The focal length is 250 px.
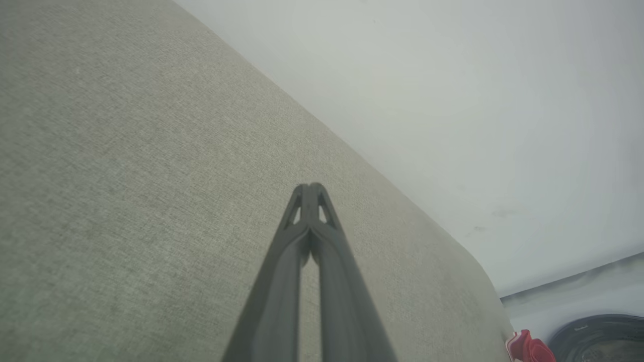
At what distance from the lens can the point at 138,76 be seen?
0.731 feet

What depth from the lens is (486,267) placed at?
96.0cm

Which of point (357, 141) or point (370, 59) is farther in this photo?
point (357, 141)

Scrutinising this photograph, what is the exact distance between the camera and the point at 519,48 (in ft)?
1.711

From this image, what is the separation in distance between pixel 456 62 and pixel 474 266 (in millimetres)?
459

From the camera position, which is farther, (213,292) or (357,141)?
(357,141)

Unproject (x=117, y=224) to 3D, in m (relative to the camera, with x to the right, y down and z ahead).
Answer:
(-0.125, 0.033, 0.147)

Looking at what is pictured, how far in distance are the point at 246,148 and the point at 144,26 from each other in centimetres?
18.7

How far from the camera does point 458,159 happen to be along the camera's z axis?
0.696 metres

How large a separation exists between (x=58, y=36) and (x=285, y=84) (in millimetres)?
461

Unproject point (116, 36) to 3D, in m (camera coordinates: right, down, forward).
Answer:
(-0.203, -0.133, 0.235)

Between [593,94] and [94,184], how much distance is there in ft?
2.997

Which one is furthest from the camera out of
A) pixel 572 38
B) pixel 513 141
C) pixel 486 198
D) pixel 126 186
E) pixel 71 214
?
pixel 486 198

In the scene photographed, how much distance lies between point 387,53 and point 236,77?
369mm

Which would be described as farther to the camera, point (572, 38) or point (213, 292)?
point (572, 38)

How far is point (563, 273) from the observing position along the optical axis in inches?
35.85

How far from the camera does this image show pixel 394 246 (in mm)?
346

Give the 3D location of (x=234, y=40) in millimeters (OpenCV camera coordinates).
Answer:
(-205, -306, 575)

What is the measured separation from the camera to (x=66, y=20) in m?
0.207

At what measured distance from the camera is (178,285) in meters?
0.152

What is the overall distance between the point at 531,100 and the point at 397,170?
36.4 centimetres

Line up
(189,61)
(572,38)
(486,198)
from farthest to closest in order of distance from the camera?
1. (486,198)
2. (572,38)
3. (189,61)

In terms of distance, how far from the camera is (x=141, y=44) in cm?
25.1
